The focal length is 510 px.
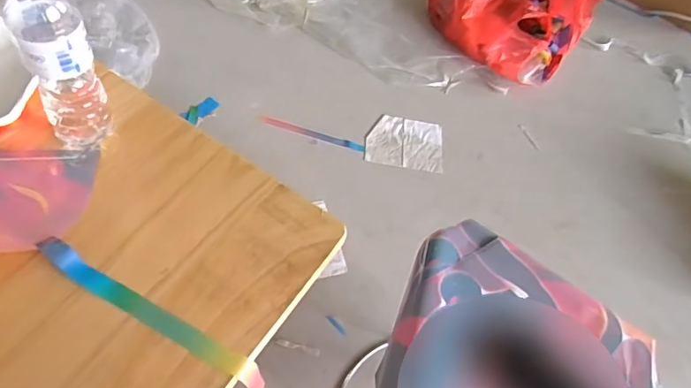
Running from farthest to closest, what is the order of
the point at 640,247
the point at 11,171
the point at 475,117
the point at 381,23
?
the point at 381,23 → the point at 475,117 → the point at 640,247 → the point at 11,171

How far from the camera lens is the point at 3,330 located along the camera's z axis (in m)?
0.44

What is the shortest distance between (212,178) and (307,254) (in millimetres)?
138

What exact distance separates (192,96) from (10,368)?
900 millimetres

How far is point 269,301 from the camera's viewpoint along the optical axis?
504 millimetres

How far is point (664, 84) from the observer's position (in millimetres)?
1574

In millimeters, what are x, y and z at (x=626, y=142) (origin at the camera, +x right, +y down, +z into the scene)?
(782, -145, 1446)

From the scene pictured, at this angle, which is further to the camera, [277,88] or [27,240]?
[277,88]

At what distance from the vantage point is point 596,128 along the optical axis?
1418mm

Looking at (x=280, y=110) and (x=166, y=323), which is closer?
(x=166, y=323)

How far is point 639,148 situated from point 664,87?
0.29 metres

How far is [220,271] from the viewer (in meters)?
0.51

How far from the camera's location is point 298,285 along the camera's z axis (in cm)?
51.5

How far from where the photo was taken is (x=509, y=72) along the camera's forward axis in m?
1.45

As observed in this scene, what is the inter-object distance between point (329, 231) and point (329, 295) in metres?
0.51

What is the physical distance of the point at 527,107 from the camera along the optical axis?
1.41m

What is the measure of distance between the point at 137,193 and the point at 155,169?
0.04 metres

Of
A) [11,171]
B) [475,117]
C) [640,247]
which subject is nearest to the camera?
[11,171]

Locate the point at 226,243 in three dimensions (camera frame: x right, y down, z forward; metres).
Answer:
(-0.124, 0.051, 0.526)

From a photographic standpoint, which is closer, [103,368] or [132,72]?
[103,368]

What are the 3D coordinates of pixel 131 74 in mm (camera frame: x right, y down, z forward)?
(-533, -296, 1226)

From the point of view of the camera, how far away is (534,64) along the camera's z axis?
1.45 metres

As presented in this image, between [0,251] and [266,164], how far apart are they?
2.517ft
